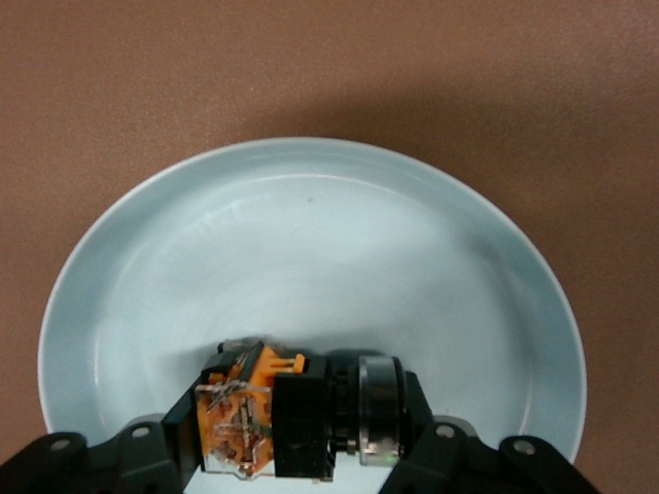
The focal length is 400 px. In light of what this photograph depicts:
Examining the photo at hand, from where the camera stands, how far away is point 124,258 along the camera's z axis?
5.35 inches

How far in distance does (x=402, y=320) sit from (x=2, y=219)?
151 millimetres

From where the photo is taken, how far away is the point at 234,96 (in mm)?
130

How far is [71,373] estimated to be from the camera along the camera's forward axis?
14.3cm

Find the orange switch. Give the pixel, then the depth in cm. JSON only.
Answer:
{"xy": [293, 417], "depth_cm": 11.8}

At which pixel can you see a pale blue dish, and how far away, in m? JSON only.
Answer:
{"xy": [310, 215], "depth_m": 0.134}

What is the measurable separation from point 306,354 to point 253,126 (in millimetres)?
83

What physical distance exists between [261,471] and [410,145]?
11.6 cm

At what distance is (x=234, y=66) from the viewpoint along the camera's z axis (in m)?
0.128

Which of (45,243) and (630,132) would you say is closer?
(630,132)

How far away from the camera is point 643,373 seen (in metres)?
0.147

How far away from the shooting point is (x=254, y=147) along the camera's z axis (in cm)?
11.6

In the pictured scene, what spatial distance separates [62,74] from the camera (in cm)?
13.1

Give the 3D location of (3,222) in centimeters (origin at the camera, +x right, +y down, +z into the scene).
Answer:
(-12.1, -1.0, 14.6)

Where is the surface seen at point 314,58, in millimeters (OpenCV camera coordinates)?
(-6, -61, 126)

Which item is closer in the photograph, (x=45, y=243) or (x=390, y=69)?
(x=390, y=69)

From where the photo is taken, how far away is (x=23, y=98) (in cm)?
13.4

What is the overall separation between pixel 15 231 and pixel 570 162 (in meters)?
0.197
